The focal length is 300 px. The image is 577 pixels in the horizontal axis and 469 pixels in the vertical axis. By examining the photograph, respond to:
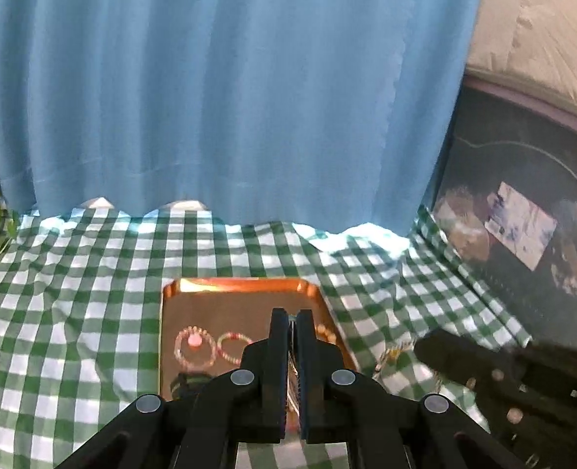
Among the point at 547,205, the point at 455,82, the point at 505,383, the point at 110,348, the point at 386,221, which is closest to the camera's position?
the point at 505,383

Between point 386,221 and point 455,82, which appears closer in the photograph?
point 455,82

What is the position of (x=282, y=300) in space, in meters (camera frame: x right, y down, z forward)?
(-0.010, 0.108, 0.487)

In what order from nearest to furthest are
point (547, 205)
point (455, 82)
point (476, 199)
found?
point (547, 205) → point (455, 82) → point (476, 199)

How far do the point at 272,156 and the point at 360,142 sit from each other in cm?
17.2

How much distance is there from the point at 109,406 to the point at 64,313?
0.17 m

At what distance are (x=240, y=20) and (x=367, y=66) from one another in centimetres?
23.7

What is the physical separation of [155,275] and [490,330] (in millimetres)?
639

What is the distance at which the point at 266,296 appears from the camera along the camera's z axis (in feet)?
1.60

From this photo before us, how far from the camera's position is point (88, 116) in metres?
0.46

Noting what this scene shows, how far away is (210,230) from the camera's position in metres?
0.61

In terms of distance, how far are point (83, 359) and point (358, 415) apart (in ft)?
1.27

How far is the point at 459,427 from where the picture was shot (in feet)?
0.18

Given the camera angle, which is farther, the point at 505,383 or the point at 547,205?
the point at 547,205

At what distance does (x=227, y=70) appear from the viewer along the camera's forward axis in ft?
1.51

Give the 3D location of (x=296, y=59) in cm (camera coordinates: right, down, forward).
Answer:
(1.4, -29.8, 45.4)

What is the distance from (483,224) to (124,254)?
730 millimetres

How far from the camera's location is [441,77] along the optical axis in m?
0.49

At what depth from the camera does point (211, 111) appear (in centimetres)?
51.8

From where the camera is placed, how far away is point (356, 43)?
0.45 meters

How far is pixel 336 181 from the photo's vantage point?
59.1cm

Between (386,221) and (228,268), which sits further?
(386,221)

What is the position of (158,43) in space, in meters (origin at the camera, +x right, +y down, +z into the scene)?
(-0.222, -0.325, 0.406)
